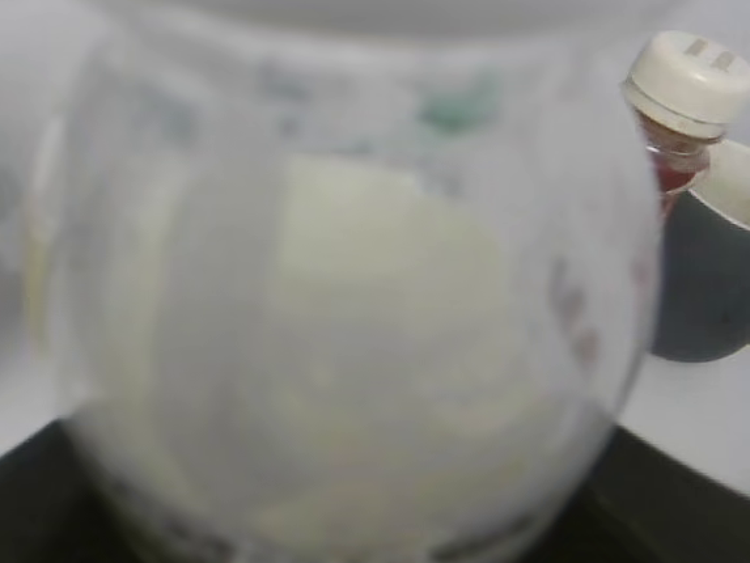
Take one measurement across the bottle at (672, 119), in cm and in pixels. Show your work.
Real size ~ 2.8 cm
Edges: (624, 92), (715, 143)
Size in pixels = sqrt((715 - 624)**2 + (143 - 92)**2) = 104 px
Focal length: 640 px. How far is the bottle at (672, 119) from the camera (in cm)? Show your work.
Depth = focal length * real size / size in pixels = 640 * 2.8 / 104 = 17.2 cm
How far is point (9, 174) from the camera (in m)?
0.30
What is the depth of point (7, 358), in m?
0.24
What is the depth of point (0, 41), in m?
0.37
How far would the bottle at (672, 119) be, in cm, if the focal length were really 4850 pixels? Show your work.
Depth = focal length * real size / size in pixels = 4850 * 2.8 / 104 = 130.6 cm
